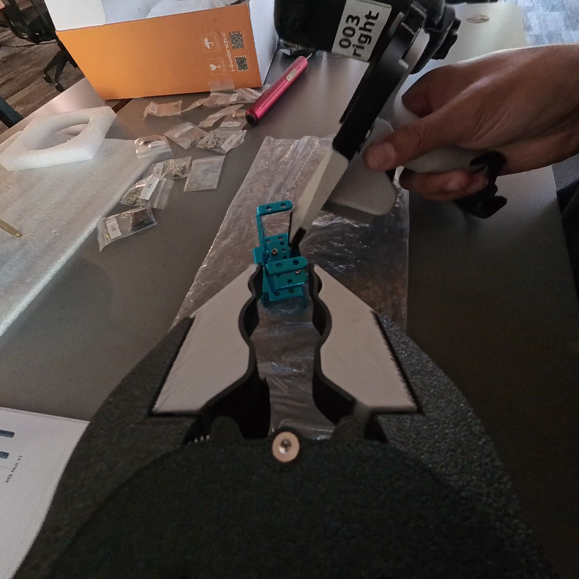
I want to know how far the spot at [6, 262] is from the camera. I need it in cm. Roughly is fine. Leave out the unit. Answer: 24
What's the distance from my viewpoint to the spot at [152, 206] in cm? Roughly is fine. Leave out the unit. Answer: 27
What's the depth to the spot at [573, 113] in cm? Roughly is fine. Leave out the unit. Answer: 15
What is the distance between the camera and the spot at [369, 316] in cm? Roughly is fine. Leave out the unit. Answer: 9
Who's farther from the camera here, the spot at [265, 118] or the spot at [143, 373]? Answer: spot at [265, 118]
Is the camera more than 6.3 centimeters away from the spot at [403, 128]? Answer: yes
